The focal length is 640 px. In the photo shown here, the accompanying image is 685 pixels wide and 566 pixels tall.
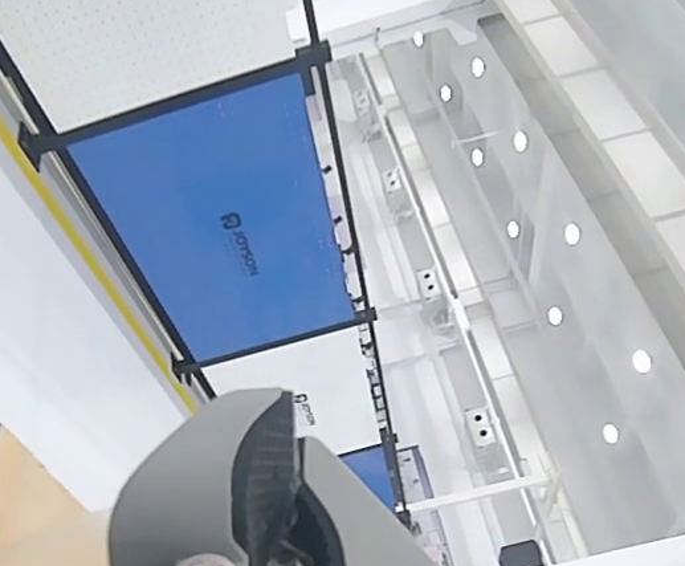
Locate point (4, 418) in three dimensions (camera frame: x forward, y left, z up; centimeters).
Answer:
(167.4, 94.9, -35.8)

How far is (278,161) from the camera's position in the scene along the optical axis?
2765mm

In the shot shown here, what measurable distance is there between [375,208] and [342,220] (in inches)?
174.57

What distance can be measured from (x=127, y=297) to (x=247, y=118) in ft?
3.44

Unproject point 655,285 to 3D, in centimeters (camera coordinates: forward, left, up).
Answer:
(575.1, -267.3, -3.4)

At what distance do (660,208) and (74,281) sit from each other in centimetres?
471.9

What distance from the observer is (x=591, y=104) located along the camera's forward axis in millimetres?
6102

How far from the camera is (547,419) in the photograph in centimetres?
688.5

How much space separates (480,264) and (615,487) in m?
2.88

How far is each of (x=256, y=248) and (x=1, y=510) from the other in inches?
109.47

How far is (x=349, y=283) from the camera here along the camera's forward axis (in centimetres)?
337.5

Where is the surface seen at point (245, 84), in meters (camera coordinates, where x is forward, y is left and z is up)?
(2.516, 0.357, 0.715)

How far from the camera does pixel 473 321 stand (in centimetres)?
755.4

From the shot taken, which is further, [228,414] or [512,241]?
[512,241]

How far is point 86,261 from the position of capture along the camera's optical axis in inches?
106.01

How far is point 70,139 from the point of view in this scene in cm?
248.7

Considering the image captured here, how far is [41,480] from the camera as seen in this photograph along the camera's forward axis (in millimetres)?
357

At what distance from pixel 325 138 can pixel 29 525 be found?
258.6cm

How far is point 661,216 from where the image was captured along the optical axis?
546.8cm
